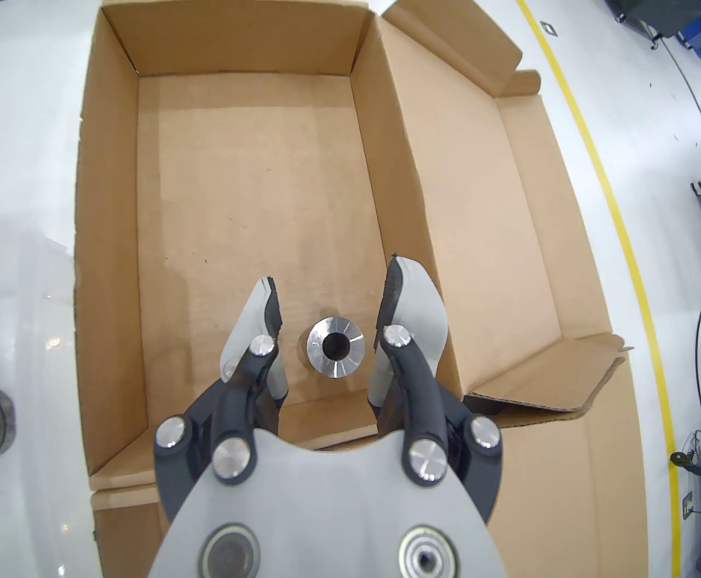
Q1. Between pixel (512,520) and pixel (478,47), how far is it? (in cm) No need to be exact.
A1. 41 cm

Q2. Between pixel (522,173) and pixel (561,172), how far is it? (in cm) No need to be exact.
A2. 5 cm

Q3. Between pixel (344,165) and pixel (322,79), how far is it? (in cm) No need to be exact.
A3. 10 cm

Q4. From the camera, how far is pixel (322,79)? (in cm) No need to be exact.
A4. 26 cm

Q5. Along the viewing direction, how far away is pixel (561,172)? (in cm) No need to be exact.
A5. 30 cm

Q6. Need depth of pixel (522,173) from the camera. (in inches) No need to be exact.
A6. 12 in

